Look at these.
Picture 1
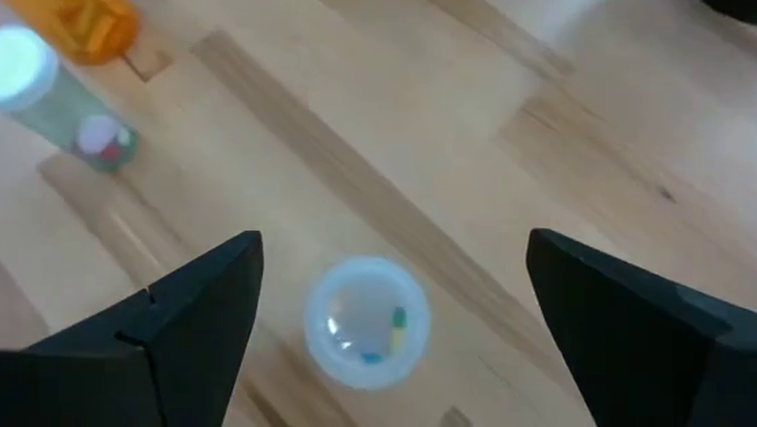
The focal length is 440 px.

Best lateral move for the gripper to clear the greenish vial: right.
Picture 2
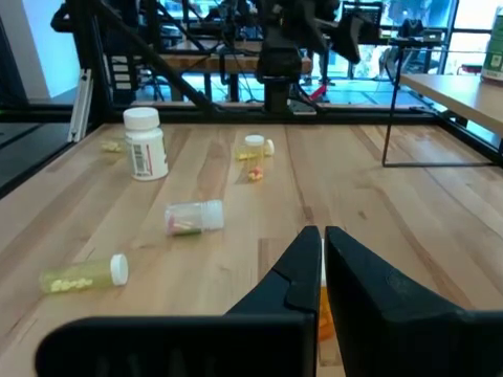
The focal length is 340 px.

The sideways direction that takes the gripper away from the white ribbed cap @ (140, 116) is right.
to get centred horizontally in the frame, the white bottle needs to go right.
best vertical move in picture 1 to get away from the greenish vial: down
